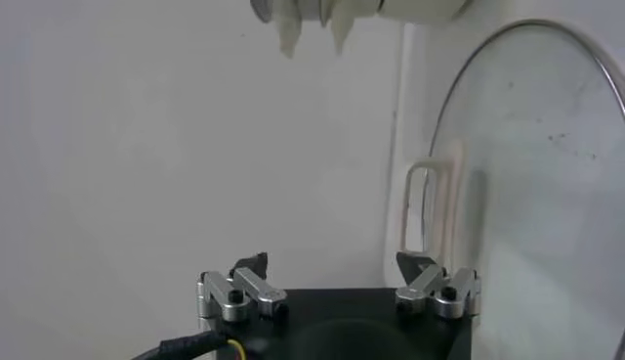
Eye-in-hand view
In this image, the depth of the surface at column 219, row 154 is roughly 677 mm.
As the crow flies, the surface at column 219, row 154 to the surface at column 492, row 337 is 581 mm.
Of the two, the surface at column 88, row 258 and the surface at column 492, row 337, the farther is the surface at column 88, row 258.
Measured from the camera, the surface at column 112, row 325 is 752 mm away.
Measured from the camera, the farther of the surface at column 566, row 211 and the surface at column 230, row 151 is the surface at column 230, row 151.
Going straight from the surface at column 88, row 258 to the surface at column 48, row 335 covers 233 mm.
